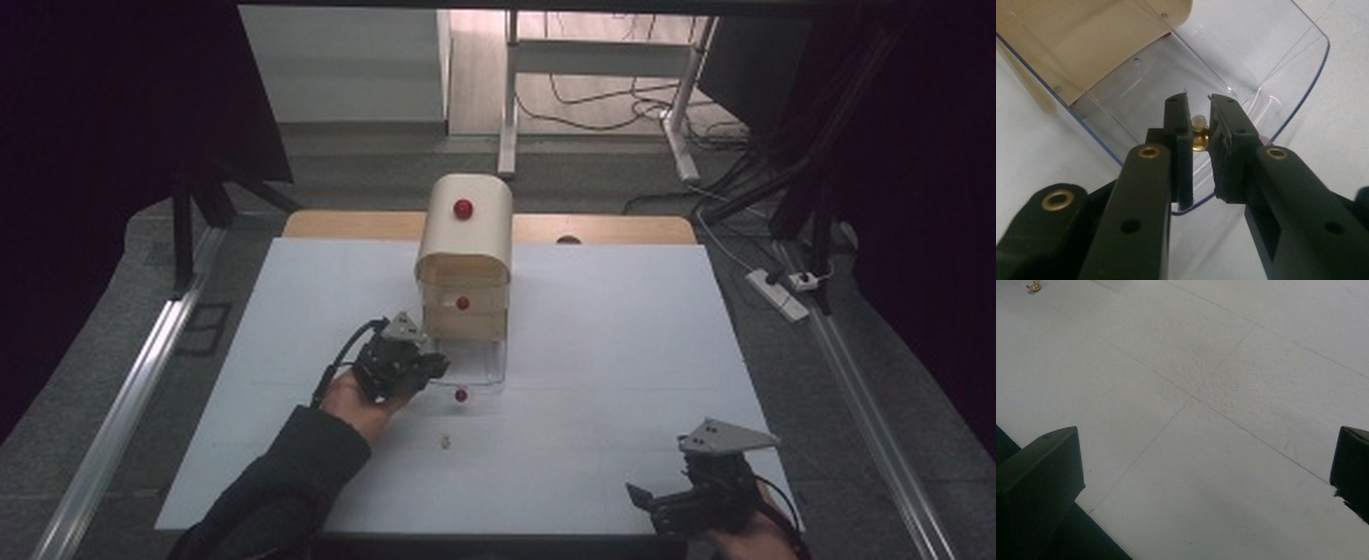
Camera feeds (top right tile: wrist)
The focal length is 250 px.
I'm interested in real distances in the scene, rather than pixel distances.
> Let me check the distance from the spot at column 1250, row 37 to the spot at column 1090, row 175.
The real-world distance between the spot at column 1250, row 37 and the spot at column 1090, row 175 is approximately 164 millimetres.
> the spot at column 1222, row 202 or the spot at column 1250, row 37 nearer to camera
Of the spot at column 1222, row 202 and the spot at column 1250, row 37, the one in front from the camera's view is the spot at column 1222, row 202.
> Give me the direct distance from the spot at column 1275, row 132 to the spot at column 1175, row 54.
From the spot at column 1275, row 132 to the spot at column 1175, row 54 it is 94 millimetres.
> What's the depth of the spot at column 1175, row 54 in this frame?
The camera sees the spot at column 1175, row 54 at a depth of 194 millimetres.
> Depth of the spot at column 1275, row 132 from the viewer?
Looking through the camera, the spot at column 1275, row 132 is about 174 millimetres away.
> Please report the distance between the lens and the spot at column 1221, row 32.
The camera sees the spot at column 1221, row 32 at a depth of 207 millimetres.
